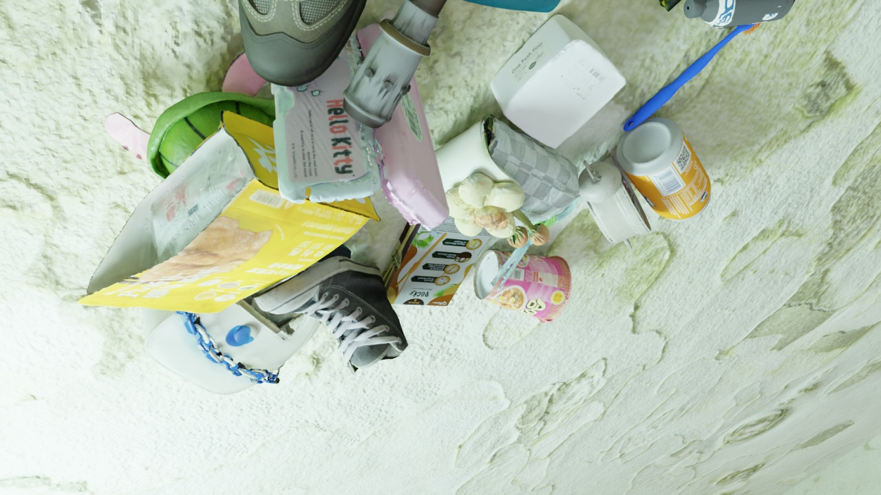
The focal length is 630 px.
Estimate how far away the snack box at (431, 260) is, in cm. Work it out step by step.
Edge pixels: (390, 301), (491, 238)
True span ≈ 15.5 cm
Span in the image = sqrt((491 - 390)^2 + (301 - 238)^2) = 119 px
Depth = focal length * true span / span in the image = 630 * 15.5 / 119 = 82.1 cm
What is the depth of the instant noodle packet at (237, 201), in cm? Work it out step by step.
Edge pixels: (269, 126), (97, 306)
True span ≈ 22.3 cm
Span in the image = sqrt((269 - 97)^2 + (306 - 126)^2) = 249 px
Depth = focal length * true span / span in the image = 630 * 22.3 / 249 = 56.4 cm
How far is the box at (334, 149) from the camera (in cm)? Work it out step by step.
Edge pixels: (272, 86), (447, 216)
True span ≈ 18.0 cm
Span in the image = sqrt((447 - 272)^2 + (216 - 86)^2) = 218 px
Depth = focal length * true span / span in the image = 630 * 18.0 / 218 = 52.0 cm
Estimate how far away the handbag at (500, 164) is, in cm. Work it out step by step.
Edge pixels: (440, 147), (576, 197)
True span ≈ 16.0 cm
Span in the image = sqrt((576 - 440)^2 + (197 - 147)^2) = 145 px
Depth = focal length * true span / span in the image = 630 * 16.0 / 145 = 69.5 cm
